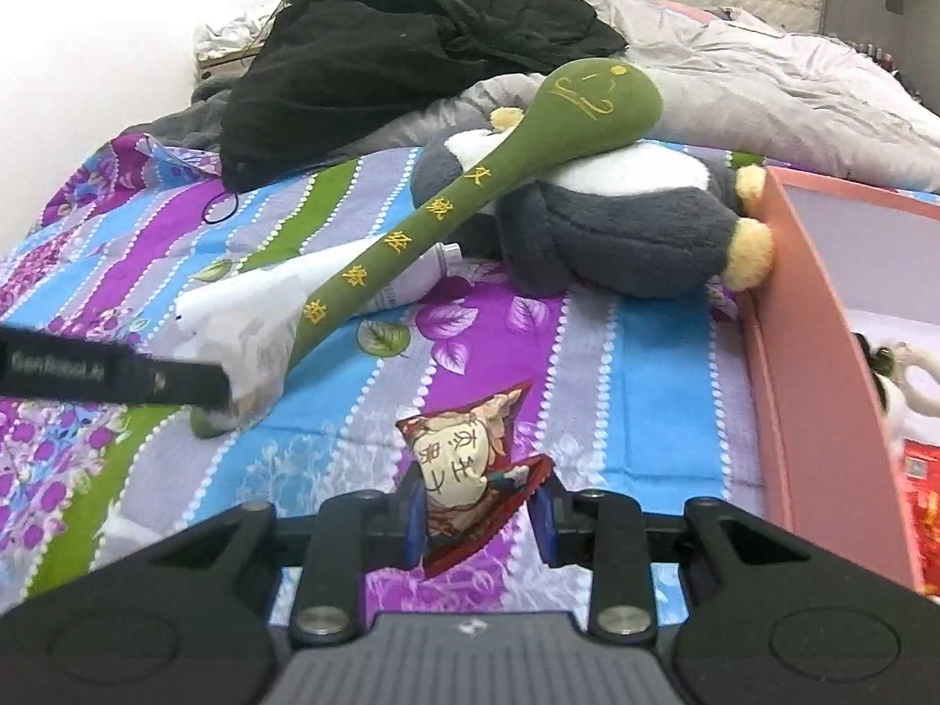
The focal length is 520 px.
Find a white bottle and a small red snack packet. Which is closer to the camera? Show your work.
White bottle: at (302, 272), depth ≈ 37.6 cm
Small red snack packet: at (460, 447), depth ≈ 14.4 cm
Compare the depths: 14.4 < 37.6
Closer to the camera: small red snack packet
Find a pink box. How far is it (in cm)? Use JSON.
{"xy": [857, 250], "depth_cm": 33.7}
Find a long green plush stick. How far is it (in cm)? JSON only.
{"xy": [595, 106], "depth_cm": 35.7}
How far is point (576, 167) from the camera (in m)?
0.373
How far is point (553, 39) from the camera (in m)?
0.766
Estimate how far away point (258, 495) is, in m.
0.290
